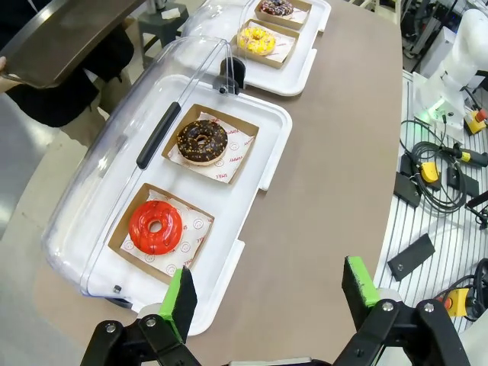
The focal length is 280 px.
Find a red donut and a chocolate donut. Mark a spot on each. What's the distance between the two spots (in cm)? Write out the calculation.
Red donut: pixel (162, 242), depth ≈ 42.4 cm
Chocolate donut: pixel (202, 140), depth ≈ 50.5 cm
Offset in the image plane ≈ 18.3 cm
Depth offset = 50.5 − 42.4 = 8.1 cm
Total distance = √(offset in the image plane² + depth offset²) = √(18.3² + 8.1²) = 20.0 cm
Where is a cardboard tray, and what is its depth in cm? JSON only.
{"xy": [277, 19], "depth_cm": 64.9}
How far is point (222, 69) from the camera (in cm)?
50.7
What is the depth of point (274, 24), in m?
0.666
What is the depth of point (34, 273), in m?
1.205
